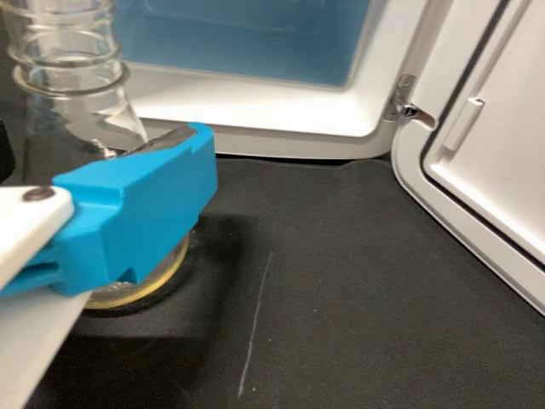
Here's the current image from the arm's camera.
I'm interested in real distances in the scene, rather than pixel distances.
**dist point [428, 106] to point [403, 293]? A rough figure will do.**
13 cm.

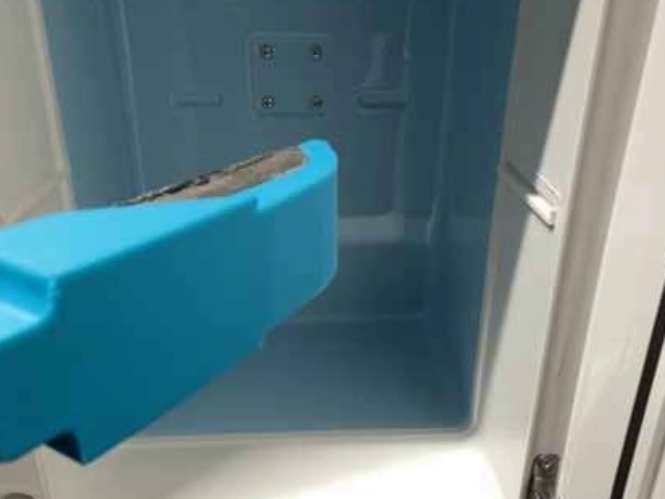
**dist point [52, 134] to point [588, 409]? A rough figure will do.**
26 cm.

